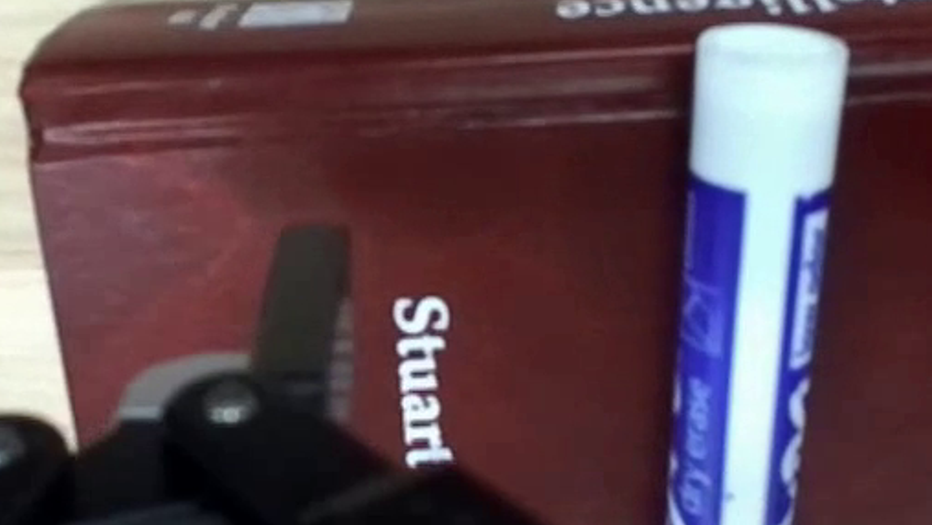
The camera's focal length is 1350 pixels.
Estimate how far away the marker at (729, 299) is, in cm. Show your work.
Real size ≈ 1.7 cm
Edges: (682, 296), (815, 305)
Size in the image = √((815 − 682)² + (305 − 296)²) = 133 px
Distance from the camera = focal length × real size ÷ size in the image = 1350 × 1.7 ÷ 133 = 17.3 cm
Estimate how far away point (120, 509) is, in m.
0.11
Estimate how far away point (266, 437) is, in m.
0.11
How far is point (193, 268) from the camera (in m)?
0.19
